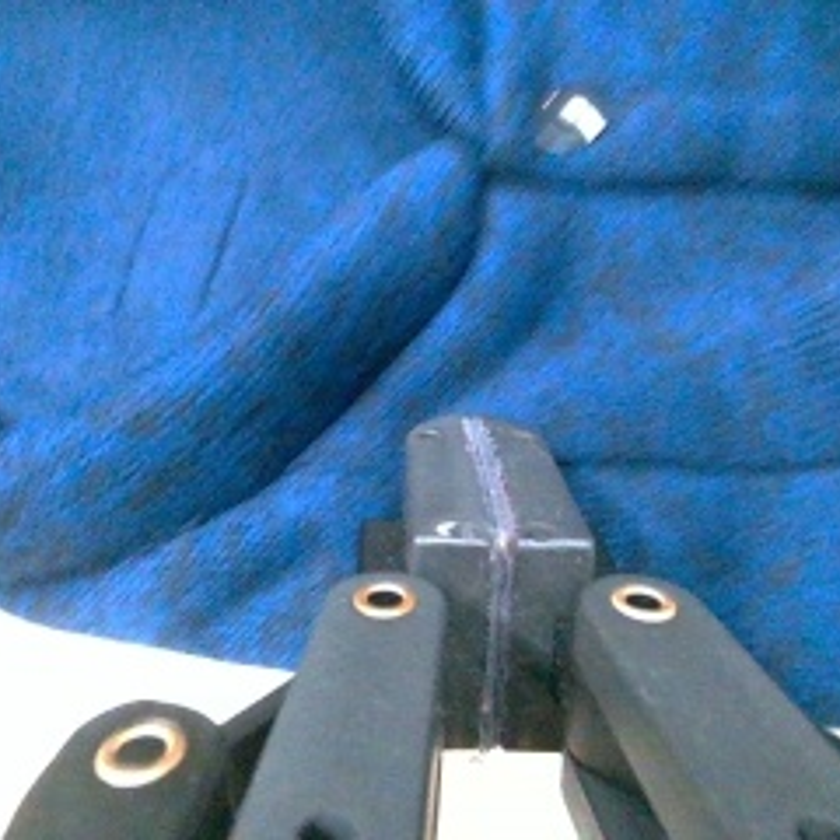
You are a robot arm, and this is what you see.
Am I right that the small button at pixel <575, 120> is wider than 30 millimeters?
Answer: no
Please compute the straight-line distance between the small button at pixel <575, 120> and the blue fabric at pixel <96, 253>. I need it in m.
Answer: Just about 0.094 meters.
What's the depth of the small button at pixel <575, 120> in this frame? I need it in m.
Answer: Estimated at 0.140 meters.
